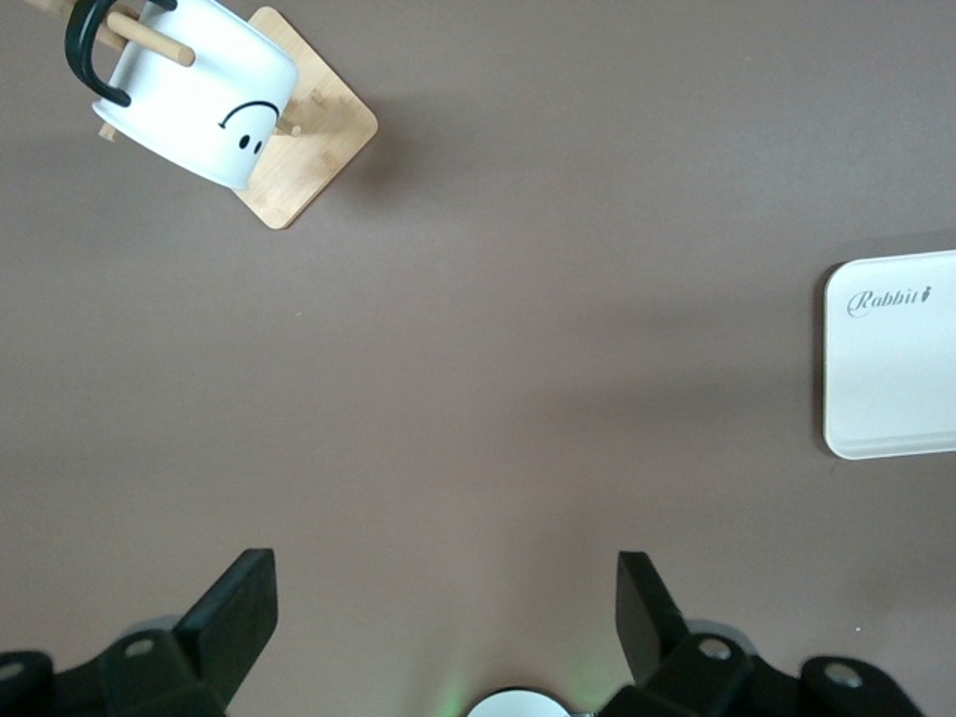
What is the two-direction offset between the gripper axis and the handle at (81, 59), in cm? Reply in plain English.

Aligning the claw with the handle at (81, 59) in the tool frame takes 19.4 cm left and 20.6 cm up.

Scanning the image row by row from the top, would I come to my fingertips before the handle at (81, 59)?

No.

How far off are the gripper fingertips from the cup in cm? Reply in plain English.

The fingertips are 29.2 cm from the cup.

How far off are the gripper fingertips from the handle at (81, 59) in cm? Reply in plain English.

The fingertips are 31.9 cm from the handle at (81, 59).

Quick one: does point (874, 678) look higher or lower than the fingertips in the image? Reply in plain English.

In the image, point (874, 678) appears lower than the fingertips.

